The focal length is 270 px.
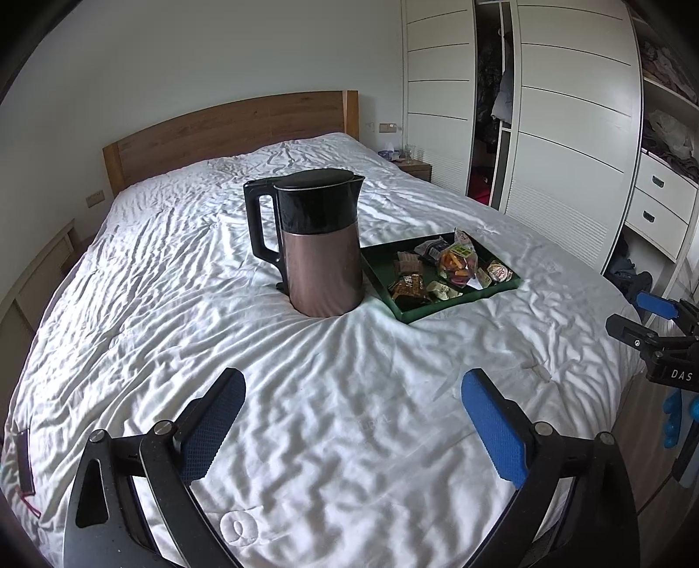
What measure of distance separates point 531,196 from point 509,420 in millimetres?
1644

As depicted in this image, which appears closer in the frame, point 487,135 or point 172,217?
point 172,217

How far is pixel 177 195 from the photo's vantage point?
1.08 m

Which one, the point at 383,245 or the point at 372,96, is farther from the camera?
the point at 372,96

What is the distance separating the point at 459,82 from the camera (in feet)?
4.18

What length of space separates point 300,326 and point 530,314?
43.4 centimetres

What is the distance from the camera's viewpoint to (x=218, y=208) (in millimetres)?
898

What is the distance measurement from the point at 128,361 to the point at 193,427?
0.45m

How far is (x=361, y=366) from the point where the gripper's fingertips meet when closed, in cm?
24.5

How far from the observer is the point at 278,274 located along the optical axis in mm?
557

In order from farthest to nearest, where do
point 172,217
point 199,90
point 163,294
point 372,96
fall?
point 372,96 > point 199,90 > point 172,217 > point 163,294

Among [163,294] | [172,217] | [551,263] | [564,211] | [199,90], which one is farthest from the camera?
[199,90]

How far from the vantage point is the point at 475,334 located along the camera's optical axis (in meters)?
0.40

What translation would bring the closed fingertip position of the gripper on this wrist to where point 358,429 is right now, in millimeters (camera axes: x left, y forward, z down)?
(-10, 162, 126)

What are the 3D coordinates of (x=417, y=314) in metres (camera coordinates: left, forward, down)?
(-0.112, 0.440, 0.033)

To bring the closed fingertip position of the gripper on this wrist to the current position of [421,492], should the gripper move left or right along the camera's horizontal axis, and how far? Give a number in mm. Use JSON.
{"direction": "right", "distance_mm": 76}

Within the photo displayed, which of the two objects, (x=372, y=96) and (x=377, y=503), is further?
(x=372, y=96)

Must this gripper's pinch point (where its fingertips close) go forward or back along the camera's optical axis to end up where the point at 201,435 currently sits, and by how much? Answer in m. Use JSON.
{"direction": "back", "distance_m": 0.060}

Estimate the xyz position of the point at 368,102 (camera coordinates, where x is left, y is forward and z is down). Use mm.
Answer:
(-140, 1735, -1531)

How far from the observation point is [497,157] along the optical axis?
1.40 meters

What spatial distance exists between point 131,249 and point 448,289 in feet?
3.22

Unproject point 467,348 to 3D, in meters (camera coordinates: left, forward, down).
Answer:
(-0.178, 0.377, 0.082)

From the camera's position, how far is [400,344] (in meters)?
0.40

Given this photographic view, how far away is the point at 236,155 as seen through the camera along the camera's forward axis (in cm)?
149.0

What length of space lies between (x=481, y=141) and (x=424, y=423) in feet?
6.82

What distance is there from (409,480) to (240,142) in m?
1.90

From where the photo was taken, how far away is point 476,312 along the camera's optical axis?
448 mm
